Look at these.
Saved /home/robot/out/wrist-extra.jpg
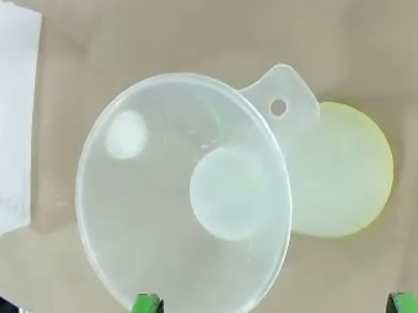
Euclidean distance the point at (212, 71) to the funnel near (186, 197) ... 21.2 cm
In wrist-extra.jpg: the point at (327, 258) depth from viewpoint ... 36.9 cm
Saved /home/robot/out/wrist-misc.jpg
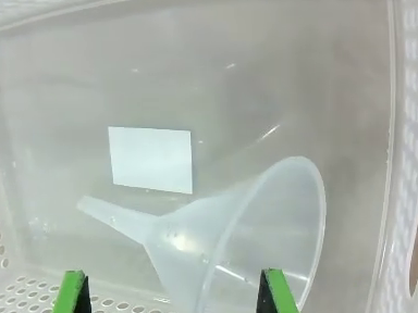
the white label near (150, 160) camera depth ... 22.0 cm
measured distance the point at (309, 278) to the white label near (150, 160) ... 10.9 cm
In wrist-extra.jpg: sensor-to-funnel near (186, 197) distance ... 23.0 cm
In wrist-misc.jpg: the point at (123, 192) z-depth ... 23.3 cm
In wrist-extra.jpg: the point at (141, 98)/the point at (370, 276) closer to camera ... the point at (141, 98)
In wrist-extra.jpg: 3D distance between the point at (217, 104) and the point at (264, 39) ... 22.8 cm
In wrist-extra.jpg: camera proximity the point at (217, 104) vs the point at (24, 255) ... the point at (217, 104)
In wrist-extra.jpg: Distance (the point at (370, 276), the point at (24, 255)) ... 45.6 cm
